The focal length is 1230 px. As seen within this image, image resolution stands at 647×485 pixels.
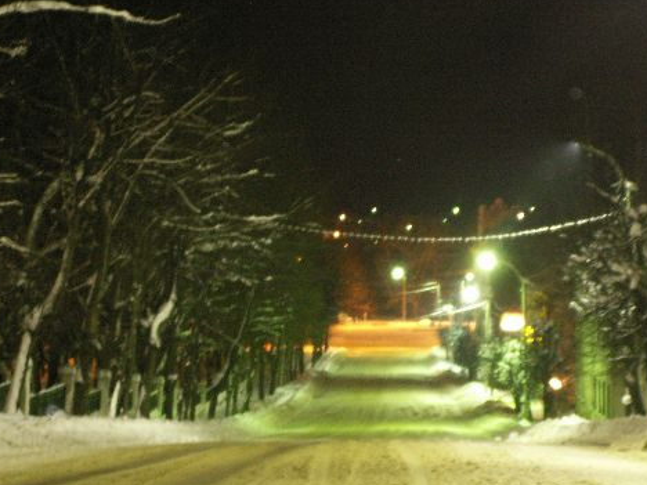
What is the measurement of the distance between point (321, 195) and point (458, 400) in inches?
645

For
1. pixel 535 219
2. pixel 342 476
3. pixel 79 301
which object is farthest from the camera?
pixel 535 219

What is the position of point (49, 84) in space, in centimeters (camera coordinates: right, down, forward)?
(-672, -385, 3047)

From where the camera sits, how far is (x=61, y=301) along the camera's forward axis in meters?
33.4

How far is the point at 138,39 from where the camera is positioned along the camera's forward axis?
3233 centimetres

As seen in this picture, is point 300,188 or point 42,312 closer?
point 42,312

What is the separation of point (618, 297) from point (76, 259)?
618 inches

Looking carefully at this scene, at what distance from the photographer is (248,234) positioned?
42.1 metres

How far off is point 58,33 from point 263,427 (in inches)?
984

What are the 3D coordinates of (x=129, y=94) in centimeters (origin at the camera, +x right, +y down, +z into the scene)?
(-484, -368, 3100)

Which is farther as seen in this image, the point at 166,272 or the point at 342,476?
the point at 166,272

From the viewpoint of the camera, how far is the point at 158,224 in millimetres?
35771

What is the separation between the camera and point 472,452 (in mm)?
18446

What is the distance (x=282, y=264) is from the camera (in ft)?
167

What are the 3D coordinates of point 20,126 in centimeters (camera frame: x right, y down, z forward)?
(-755, -288, 3094)

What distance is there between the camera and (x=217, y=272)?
41825mm

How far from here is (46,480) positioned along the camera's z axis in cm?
1387

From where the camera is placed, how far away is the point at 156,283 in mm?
39787

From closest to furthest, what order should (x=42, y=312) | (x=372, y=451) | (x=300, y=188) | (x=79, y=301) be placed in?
(x=372, y=451), (x=42, y=312), (x=79, y=301), (x=300, y=188)

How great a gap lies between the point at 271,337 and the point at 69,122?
29.7 meters

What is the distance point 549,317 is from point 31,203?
30.0m

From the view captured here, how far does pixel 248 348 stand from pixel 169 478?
147 ft

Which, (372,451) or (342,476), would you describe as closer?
(342,476)
